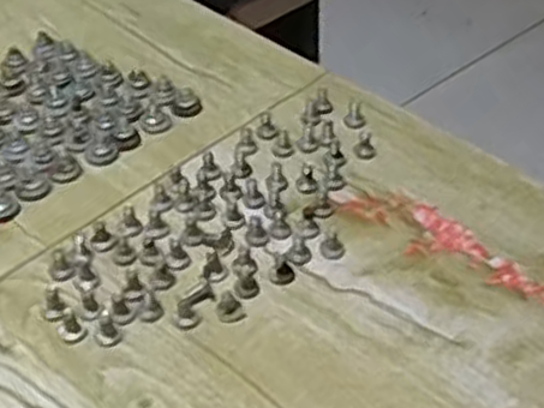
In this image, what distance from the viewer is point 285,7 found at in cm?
82.1

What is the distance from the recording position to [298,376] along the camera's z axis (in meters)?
0.383

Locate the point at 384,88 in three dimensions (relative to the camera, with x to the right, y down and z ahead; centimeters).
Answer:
(21.0, -21.5, 162.4)

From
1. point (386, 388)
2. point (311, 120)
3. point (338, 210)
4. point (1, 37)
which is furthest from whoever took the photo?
point (1, 37)

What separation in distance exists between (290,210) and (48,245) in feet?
0.392

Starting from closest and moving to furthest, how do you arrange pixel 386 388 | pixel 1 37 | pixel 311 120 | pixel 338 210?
pixel 386 388, pixel 338 210, pixel 311 120, pixel 1 37

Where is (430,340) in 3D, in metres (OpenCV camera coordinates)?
(0.070, 0.060, 0.393)

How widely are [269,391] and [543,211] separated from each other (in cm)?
17.4

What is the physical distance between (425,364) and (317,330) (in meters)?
0.050

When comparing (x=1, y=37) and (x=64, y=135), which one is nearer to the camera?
(x=64, y=135)

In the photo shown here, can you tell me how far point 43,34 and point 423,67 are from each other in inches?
43.57

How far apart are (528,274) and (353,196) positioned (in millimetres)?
97

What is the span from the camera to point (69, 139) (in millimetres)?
491

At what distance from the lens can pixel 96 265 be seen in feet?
1.405

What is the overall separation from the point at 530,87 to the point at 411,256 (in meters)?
1.160

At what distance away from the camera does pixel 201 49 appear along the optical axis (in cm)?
55.7

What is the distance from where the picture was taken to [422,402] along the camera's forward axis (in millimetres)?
371

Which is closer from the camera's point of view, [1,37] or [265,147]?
[265,147]

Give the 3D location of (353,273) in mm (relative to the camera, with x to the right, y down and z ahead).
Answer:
(39, 32, 424)

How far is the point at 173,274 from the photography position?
0.424 m

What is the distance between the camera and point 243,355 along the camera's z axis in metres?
0.391

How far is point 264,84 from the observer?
52.9 cm

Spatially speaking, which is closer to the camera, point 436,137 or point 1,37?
point 436,137
